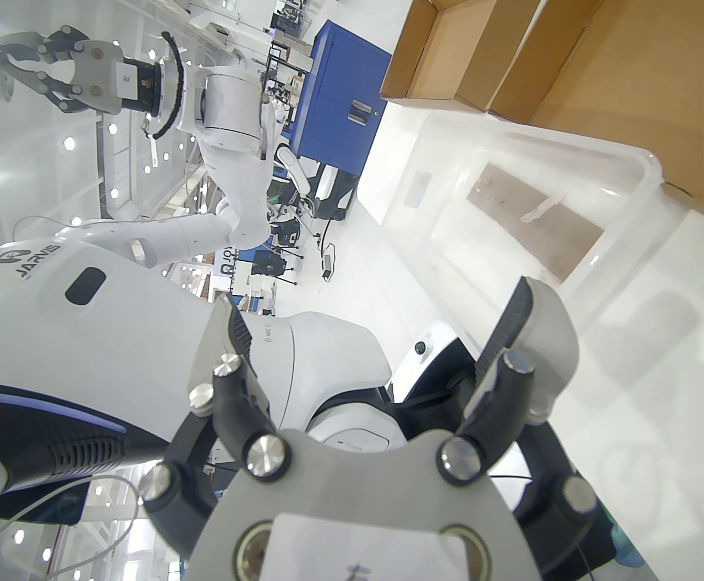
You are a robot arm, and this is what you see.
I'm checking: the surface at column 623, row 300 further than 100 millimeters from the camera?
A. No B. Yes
B
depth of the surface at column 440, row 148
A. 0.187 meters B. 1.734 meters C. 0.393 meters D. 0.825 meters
C
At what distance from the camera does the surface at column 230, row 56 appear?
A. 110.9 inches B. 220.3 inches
B
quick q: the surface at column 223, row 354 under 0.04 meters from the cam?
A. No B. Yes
A
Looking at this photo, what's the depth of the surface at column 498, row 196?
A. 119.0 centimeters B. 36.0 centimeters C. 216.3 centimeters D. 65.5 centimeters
B
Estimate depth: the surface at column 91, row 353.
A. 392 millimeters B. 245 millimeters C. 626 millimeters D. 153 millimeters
B
